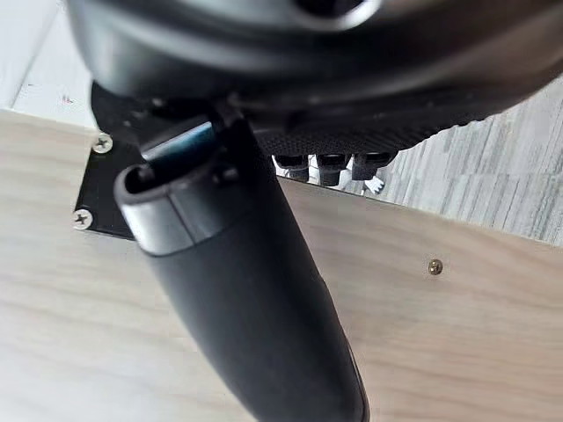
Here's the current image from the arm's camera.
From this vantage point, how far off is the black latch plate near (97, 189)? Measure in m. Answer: It's roughly 0.112 m from the lens.
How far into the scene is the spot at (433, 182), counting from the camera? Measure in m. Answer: Somewhere near 1.022 m.
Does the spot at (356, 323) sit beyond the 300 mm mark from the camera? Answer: No
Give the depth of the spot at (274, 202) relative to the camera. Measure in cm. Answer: Roughly 6.3 cm.
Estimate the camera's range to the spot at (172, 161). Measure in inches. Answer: The depth is 2.0 in.
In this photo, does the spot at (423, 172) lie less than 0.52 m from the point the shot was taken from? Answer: No
